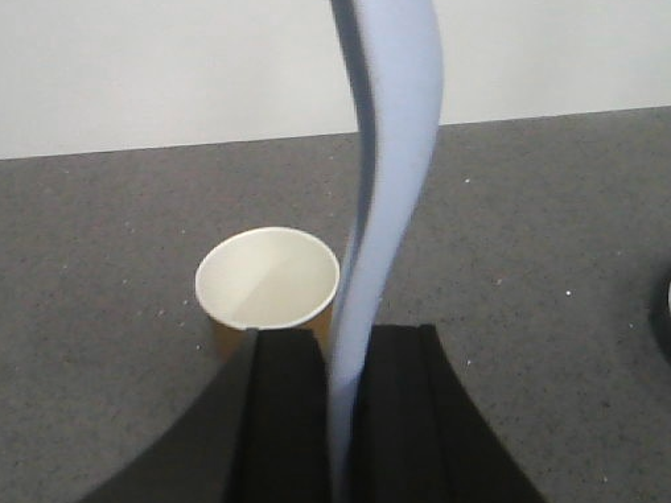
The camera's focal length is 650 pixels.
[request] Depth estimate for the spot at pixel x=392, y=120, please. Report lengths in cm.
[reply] 8.7 centimetres
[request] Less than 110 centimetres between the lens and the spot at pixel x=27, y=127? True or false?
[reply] true
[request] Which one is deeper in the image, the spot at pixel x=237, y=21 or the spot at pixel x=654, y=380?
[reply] the spot at pixel x=237, y=21
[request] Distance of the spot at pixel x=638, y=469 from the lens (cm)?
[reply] 44.0 centimetres
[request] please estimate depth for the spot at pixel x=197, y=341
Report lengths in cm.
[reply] 53.4 centimetres
